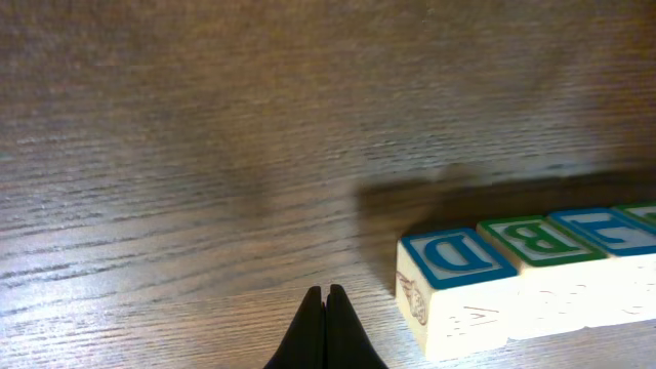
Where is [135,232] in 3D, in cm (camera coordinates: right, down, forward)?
(-6.2, 1.5, 10.6)

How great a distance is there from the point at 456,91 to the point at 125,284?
127mm

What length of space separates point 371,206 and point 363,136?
0.026 metres

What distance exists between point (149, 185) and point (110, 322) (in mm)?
56

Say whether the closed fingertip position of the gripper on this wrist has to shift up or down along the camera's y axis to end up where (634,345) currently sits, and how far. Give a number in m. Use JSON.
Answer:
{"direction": "down", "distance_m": 0.054}

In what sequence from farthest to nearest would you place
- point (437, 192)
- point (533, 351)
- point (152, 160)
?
point (533, 351) → point (437, 192) → point (152, 160)

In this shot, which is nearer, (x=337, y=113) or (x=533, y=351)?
(x=337, y=113)

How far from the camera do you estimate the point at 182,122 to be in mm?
96

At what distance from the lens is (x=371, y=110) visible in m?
0.104

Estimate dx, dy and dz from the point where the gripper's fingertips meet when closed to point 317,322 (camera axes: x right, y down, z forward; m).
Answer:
(-0.002, -0.004, -0.024)

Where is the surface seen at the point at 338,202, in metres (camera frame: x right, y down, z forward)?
(0.003, 0.006, 0.115)

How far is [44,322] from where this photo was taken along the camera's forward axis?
0.368 ft

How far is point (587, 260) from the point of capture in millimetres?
102

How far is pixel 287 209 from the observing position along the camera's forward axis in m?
0.112

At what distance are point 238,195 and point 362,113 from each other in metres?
0.047

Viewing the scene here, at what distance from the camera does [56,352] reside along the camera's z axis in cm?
11.7

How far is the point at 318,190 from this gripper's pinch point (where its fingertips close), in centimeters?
3.6

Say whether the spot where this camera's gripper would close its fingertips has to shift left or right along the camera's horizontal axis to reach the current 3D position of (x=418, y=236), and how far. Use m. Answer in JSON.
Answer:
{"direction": "right", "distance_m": 0.034}

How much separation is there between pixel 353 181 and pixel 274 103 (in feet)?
0.120

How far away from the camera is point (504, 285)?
0.330ft

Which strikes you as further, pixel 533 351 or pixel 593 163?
pixel 533 351

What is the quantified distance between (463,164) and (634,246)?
60 mm

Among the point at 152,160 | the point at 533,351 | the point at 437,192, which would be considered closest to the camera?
the point at 152,160

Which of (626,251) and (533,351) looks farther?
(533,351)

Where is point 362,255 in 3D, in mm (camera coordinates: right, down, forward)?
(13, 26, 125)

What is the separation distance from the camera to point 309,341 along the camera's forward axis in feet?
0.208

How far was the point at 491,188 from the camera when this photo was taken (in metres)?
0.124
